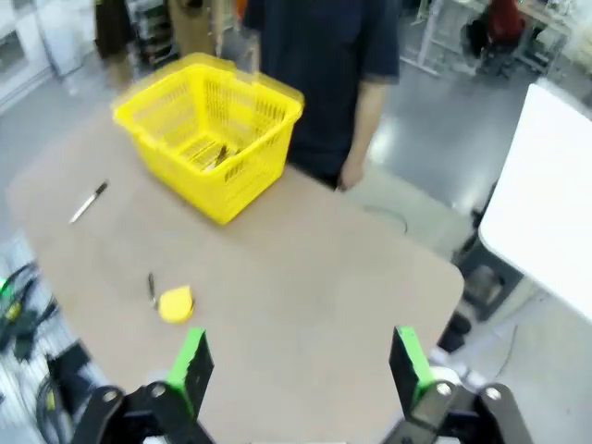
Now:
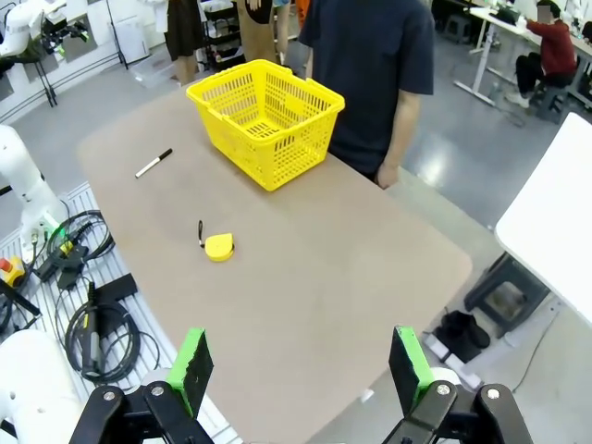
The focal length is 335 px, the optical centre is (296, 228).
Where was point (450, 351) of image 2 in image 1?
hidden
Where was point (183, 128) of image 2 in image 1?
[117, 154]
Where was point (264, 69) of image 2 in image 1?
[202, 75]
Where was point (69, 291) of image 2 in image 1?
[28, 361]
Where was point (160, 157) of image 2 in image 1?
[96, 193]
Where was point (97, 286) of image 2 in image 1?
[54, 355]
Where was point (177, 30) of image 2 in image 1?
[106, 35]
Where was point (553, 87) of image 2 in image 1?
[500, 53]
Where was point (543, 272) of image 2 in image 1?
[535, 271]
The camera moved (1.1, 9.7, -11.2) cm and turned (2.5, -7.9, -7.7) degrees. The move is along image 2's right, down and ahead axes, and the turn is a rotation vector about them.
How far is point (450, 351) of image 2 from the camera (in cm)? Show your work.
Same point in image 1: hidden, so can't triangulate
Depth by eye: about 142.3 cm
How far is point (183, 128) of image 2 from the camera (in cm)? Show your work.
Same point in image 1: (117, 154)
Lens distortion: too large to triangulate
Depth by eye: about 100.6 cm
